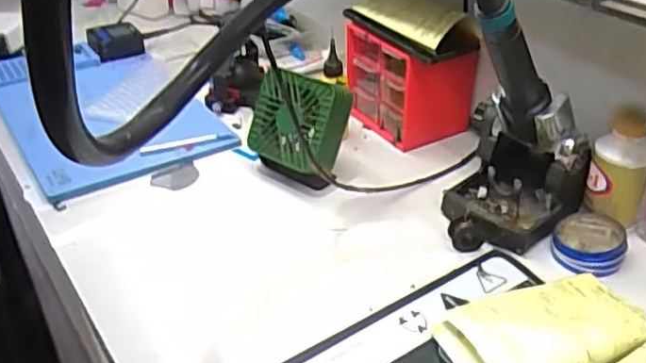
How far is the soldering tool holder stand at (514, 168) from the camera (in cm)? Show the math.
Endpoints: (499, 89), (498, 247)
Actual size ≈ 14.9 cm
Size in the image = √((499 - 498)² + (247 - 89)²) = 158 px
Focal length ≈ 660 px
Distance = focal length · actual size / size in the image = 660 · 14.9 / 158 = 62.2 cm
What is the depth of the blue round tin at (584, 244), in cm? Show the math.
Endpoints: (550, 244), (628, 245)
Actual size ≈ 7.1 cm
Size in the image = √((628 - 550)² + (245 - 244)²) = 78 px
Distance = focal length · actual size / size in the image = 660 · 7.1 / 78 = 60.1 cm
